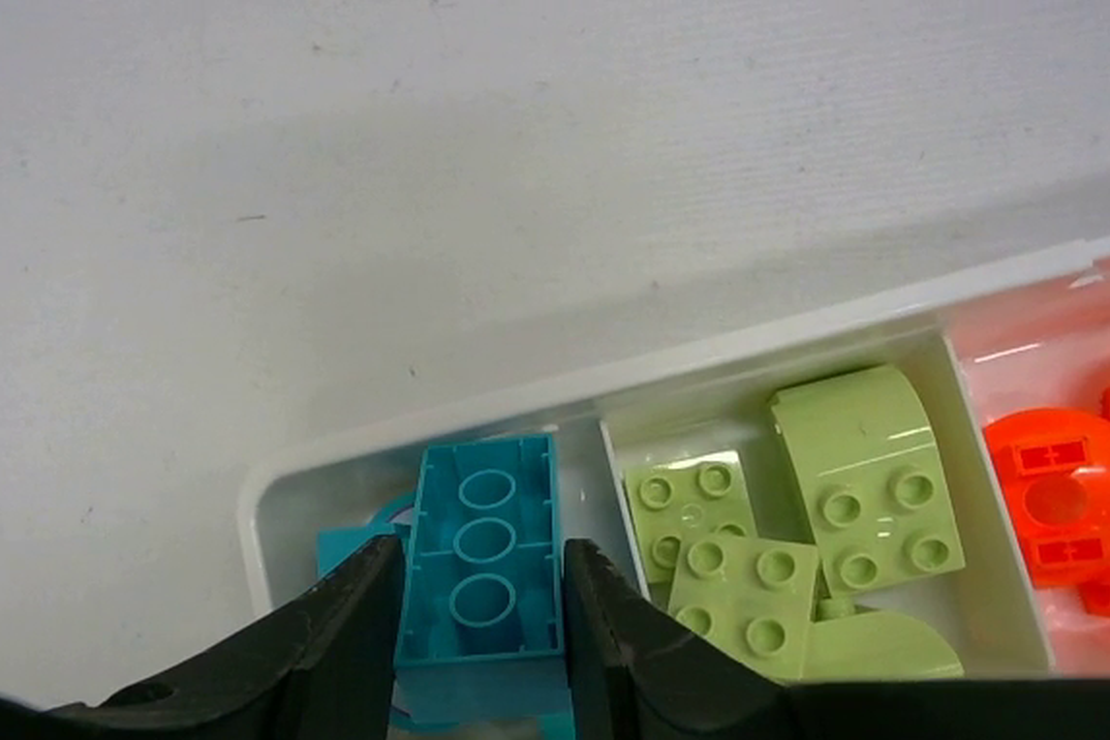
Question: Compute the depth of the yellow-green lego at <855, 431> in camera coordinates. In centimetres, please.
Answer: 17.8 cm

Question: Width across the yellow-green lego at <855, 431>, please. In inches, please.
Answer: 1.2 in

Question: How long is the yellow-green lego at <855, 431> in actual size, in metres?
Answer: 0.052 m

